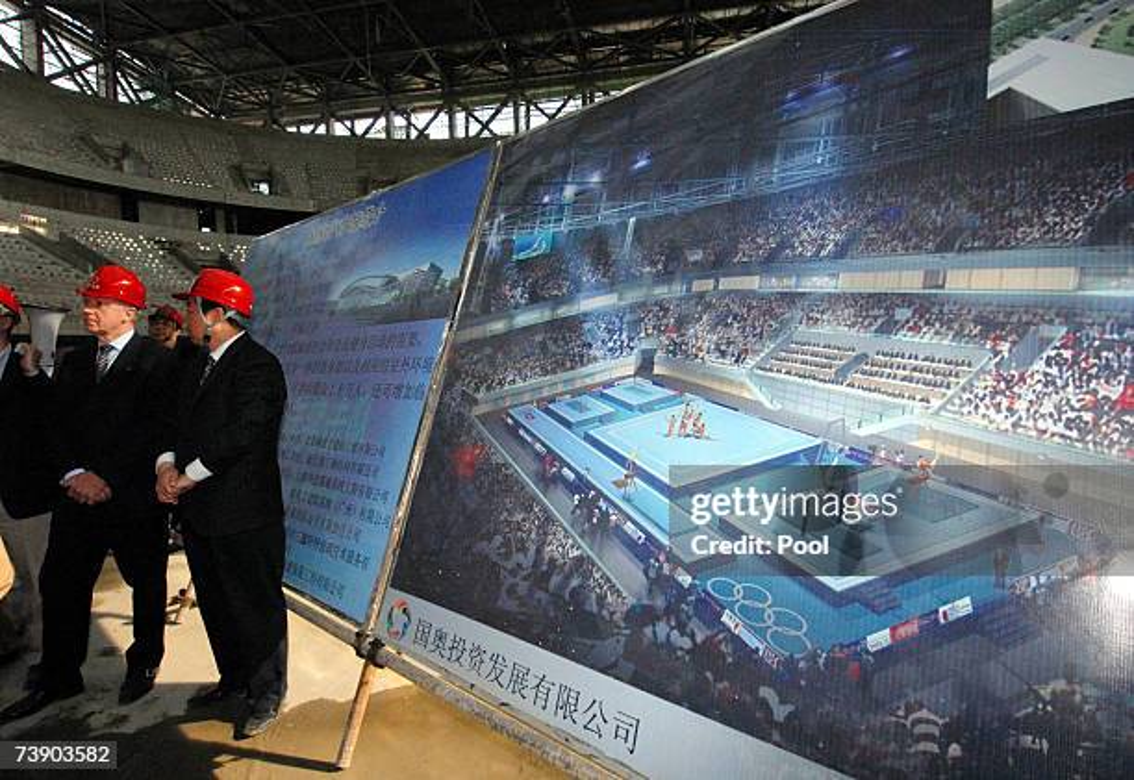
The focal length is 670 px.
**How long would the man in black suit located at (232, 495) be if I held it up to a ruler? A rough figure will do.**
6 feet

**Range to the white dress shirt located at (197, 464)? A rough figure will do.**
8 feet

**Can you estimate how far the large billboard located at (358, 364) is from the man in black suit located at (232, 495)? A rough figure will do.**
2 feet

